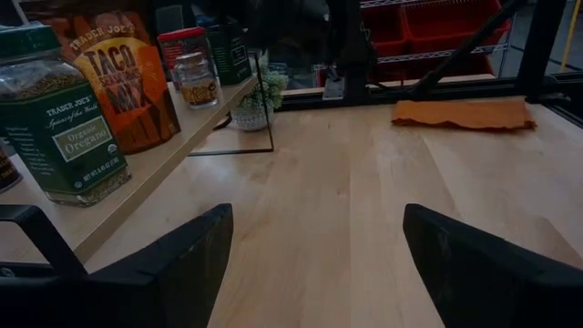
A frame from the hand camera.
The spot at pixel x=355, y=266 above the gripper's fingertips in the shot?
No.
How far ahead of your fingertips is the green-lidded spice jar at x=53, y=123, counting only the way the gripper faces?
69 mm.
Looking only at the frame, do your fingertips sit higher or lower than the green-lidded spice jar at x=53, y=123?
Lower.
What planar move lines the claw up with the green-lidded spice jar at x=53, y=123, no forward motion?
Left 149 mm and up 21 mm.
